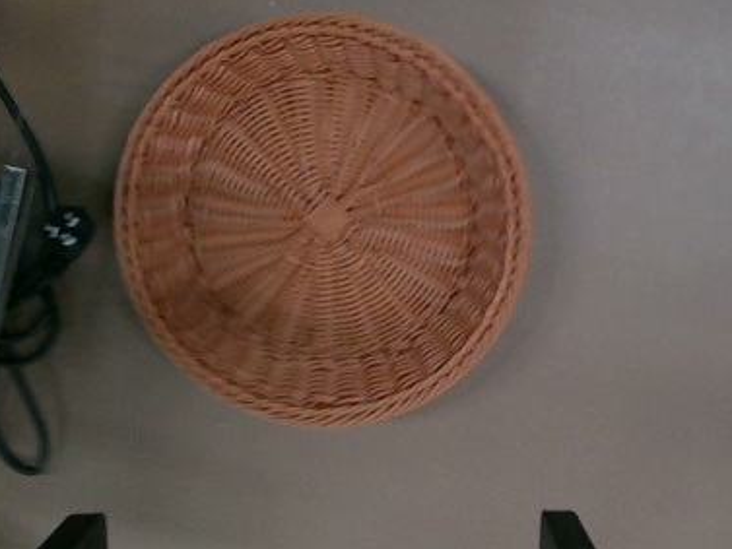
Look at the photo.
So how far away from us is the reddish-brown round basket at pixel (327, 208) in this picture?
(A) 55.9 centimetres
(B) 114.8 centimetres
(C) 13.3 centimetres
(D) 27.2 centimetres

A

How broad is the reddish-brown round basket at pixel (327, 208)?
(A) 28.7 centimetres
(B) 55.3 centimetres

A

